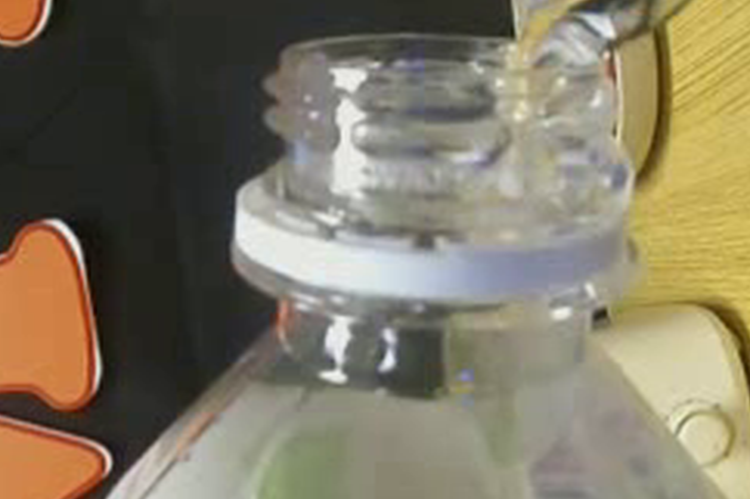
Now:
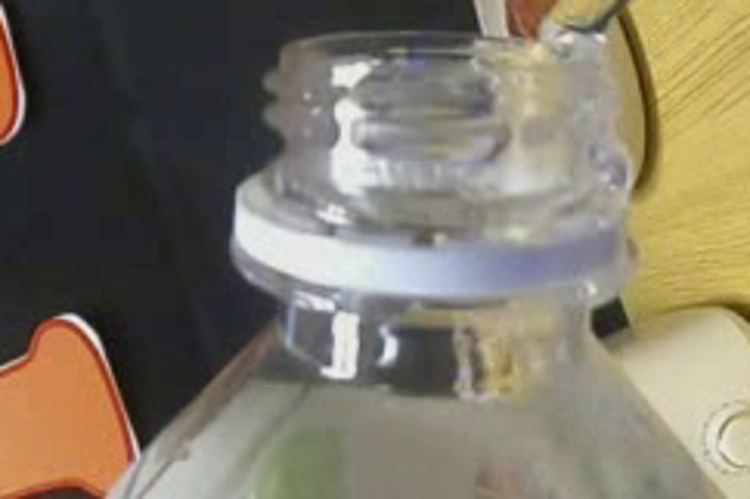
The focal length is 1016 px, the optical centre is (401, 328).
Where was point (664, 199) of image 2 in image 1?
[662, 194]
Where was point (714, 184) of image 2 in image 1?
[712, 184]
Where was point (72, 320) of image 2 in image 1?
[57, 225]
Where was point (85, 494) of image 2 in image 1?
[43, 408]
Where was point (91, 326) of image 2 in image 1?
[74, 233]
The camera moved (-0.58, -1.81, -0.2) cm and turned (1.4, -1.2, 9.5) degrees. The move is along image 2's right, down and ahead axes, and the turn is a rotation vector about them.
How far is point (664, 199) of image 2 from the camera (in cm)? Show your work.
Same point in image 1: (662, 194)
Lens distortion: too large to triangulate
Depth by eye ≈ 59.3 cm
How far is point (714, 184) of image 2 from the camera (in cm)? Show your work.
Same point in image 1: (712, 184)
Lens distortion: too large to triangulate
Depth by eye ≈ 52.8 cm
